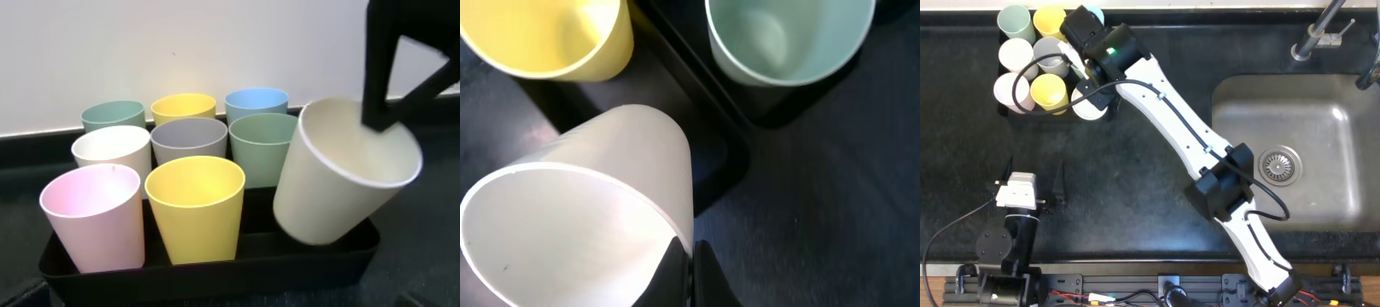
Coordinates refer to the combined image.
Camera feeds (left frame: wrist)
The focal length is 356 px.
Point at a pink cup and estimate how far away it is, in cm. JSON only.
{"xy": [95, 214], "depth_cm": 24.7}
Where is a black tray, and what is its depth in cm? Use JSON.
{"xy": [210, 273], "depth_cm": 26.4}
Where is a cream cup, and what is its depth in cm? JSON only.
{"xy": [339, 175], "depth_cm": 18.4}
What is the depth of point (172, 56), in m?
0.437
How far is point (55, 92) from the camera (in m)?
0.455
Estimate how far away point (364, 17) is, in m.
0.432
